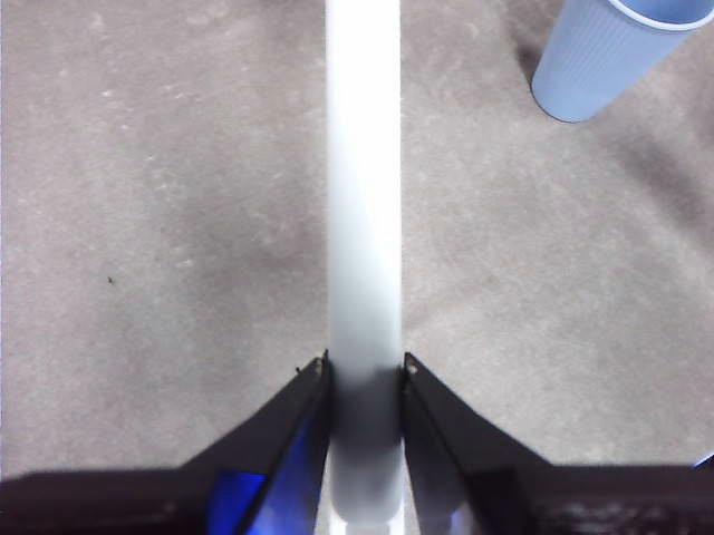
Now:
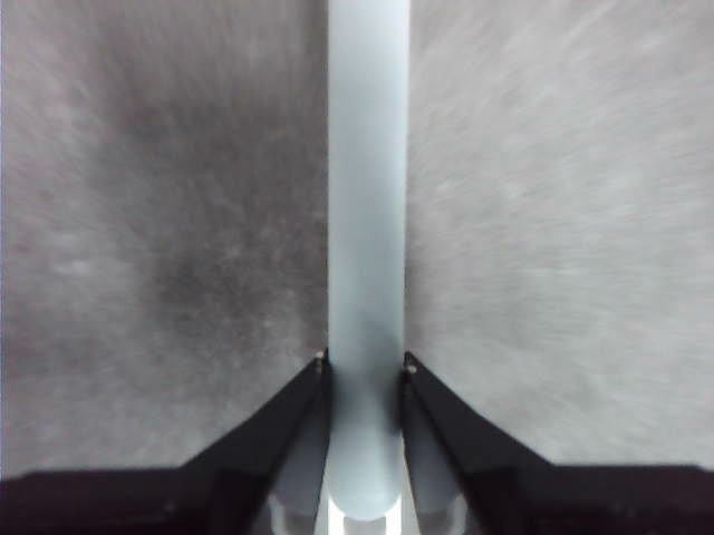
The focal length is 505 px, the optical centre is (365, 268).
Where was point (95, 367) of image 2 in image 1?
[204, 313]
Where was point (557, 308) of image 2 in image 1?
[463, 237]
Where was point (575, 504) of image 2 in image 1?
on the gripper
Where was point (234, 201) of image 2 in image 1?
[261, 215]
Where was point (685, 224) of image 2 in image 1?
[535, 175]
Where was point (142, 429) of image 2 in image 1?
[236, 340]
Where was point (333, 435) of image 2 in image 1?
moved
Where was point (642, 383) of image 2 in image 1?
[526, 270]
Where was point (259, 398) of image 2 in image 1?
[296, 315]
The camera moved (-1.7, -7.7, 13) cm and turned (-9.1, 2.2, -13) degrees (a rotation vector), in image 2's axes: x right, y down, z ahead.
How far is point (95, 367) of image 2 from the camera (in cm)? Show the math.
In image 1: (204, 313)
Lens distortion: small
With the camera's turn undone = (204, 313) rotated by (9.1, -2.2, 13) degrees = (185, 193)
Disparity in y = 193 − 367 = -174 px
Pixels from centre = 193 − 268 = -75 px
Depth = (focal length × move down − pixels from centre × move ahead) ÷ disparity = (505 × (-7.7) − (-75) × 13) ÷ (-174) = (-3888.5 − (-975)) ÷ (-174) = -2913.5 ÷ (-174) = 16.7 cm
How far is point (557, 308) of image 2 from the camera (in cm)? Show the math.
In image 1: (463, 237)
Lens distortion: small
With the camera's turn undone = (463, 237) rotated by (9.1, -2.2, 13) degrees = (458, 177)
Disparity in y = 177 − 308 = -131 px
Pixels from centre = 177 − 268 = -91 px
Depth = (focal length × move down − pixels from centre × move ahead) ÷ disparity = (505 × (-7.7) − (-91) × 13) ÷ (-131) = (-3888.5 − (-1183)) ÷ (-131) = -2705.5 ÷ (-131) = 20.7 cm
